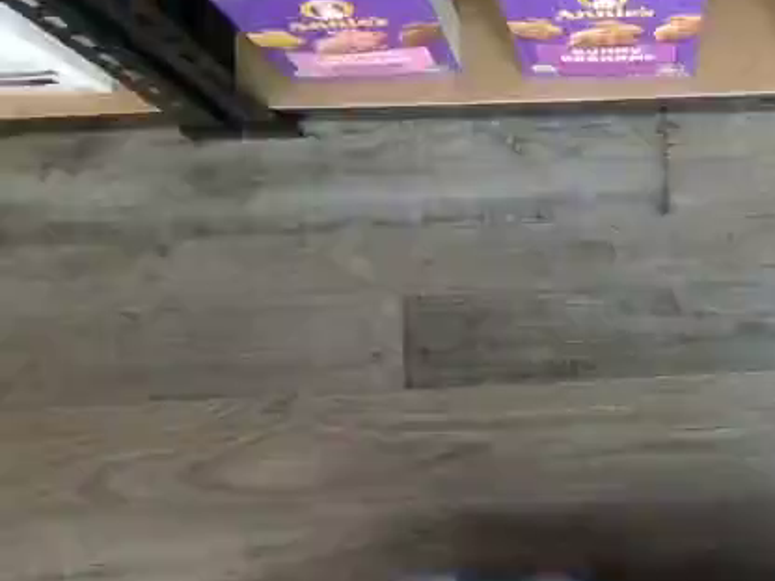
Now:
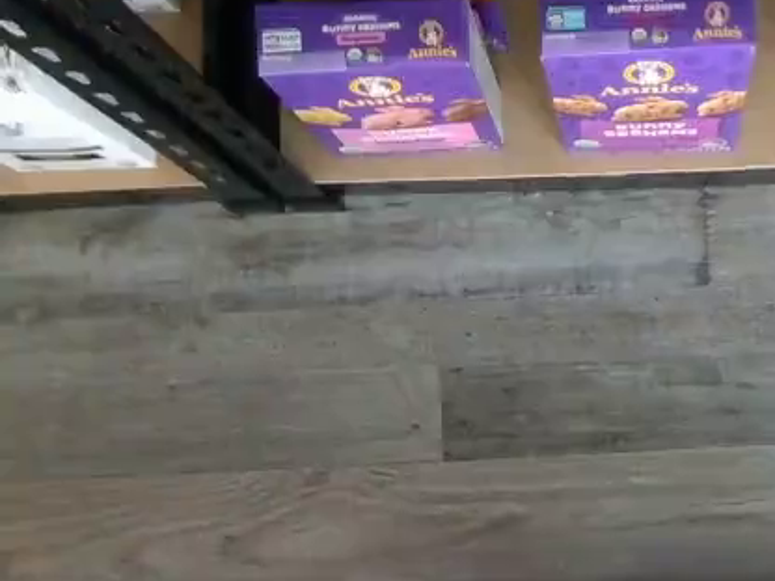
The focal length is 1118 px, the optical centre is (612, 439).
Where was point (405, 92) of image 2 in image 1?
[358, 15]
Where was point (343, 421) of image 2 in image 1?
[305, 350]
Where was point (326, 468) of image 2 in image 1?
[289, 396]
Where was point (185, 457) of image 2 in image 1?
[148, 385]
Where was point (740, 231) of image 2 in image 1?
[700, 160]
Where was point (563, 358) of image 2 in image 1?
[524, 287]
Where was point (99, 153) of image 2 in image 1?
[53, 78]
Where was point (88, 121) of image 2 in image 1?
[39, 46]
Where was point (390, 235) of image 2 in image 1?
[349, 162]
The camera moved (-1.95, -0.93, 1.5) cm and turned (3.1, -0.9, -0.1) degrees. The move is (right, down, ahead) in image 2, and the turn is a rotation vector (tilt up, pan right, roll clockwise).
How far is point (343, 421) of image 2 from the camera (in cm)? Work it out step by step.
In image 1: (305, 350)
Lens distortion: small
Without the rotation = (305, 350) rotated by (-3.1, 0.9, 0.1) degrees = (325, 410)
Parallax in x = 325 - 343 = -18 px
Pixels from centre = 325 - 612 = -287 px
Depth = (focal length * move right - pixels from centre * move ahead) / parallax = (1118 * (-1.95) - (-287) * 1.5) / (-18) = (-2180.1 - (-430.5)) / (-18) = -1749.6 / (-18) = 97.2 cm
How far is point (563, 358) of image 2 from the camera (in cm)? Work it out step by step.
In image 1: (524, 287)
Lens distortion: small
Without the rotation = (524, 287) rotated by (-3.1, 0.9, 0.1) degrees = (542, 348)
Parallax in x = 542 - 563 = -21 px
Pixels from centre = 542 - 612 = -70 px
Depth = (focal length * move right - pixels from centre * move ahead) / parallax = (1118 * (-1.95) - (-70) * 1.5) / (-21) = (-2180.1 - (-105)) / (-21) = -2075.1 / (-21) = 98.8 cm
